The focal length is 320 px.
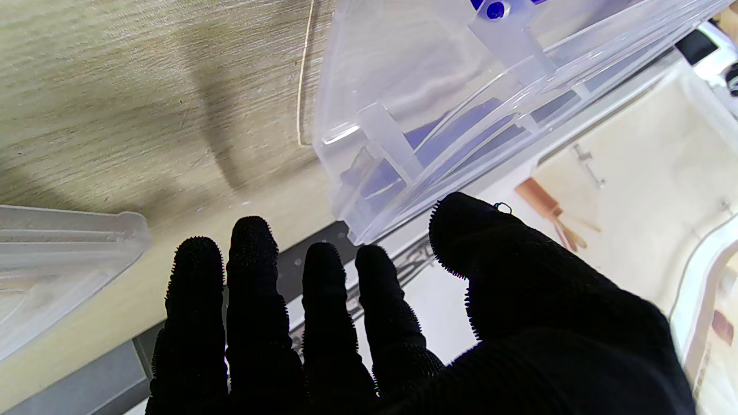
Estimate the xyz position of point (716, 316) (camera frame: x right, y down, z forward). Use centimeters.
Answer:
(66.7, 20.0, 57.1)

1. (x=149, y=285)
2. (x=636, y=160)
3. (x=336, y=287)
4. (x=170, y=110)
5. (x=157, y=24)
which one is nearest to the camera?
(x=157, y=24)

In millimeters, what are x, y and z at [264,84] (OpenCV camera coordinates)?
(-37, -49, 123)

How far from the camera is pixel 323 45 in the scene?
12.1 centimetres

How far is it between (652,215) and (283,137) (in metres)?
0.802

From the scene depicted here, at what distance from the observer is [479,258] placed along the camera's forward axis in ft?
0.247

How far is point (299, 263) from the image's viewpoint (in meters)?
0.460

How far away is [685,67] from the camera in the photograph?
82.9 cm

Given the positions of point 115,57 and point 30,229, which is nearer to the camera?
point 115,57

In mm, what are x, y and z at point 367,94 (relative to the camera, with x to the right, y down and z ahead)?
(5, -63, 173)

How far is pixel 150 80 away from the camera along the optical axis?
0.093 m

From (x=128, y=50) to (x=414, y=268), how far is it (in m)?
0.455

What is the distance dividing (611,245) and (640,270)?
0.224 feet

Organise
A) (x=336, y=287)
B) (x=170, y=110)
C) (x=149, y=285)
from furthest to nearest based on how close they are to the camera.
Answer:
(x=149, y=285)
(x=336, y=287)
(x=170, y=110)

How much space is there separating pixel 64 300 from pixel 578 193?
0.755 m

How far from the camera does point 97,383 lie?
1.193ft

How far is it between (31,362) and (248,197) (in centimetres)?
23.8

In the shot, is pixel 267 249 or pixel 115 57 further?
pixel 267 249

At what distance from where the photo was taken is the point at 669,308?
1.832ft

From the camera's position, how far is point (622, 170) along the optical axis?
2.187ft

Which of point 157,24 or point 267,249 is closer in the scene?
point 157,24

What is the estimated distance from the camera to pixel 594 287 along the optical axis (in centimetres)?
6.0

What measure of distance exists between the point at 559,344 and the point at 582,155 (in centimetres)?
76.8
